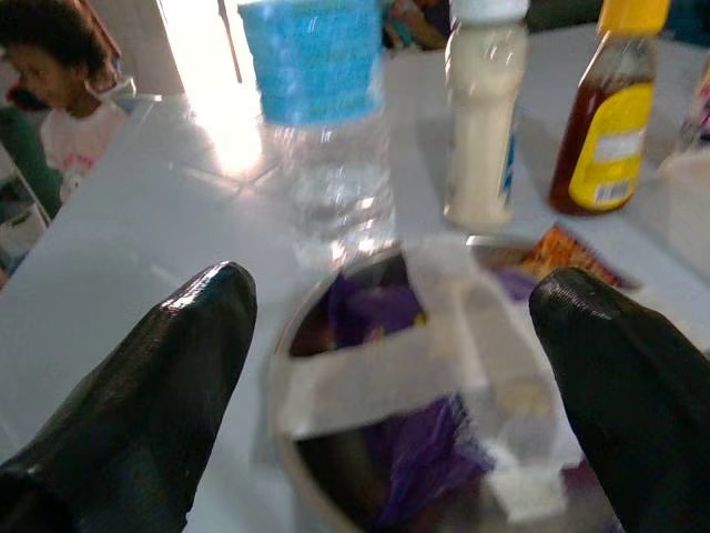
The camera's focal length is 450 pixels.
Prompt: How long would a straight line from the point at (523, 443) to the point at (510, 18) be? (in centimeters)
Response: 20.1 centimeters

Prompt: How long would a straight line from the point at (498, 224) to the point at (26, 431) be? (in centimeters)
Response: 26.8 centimeters

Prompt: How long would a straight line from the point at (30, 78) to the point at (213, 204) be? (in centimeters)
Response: 81.6 centimeters

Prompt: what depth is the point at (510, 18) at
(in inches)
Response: 8.9 inches

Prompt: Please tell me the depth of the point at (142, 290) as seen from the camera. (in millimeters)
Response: 282 millimeters

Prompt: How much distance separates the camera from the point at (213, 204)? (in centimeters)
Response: 37.2 centimeters

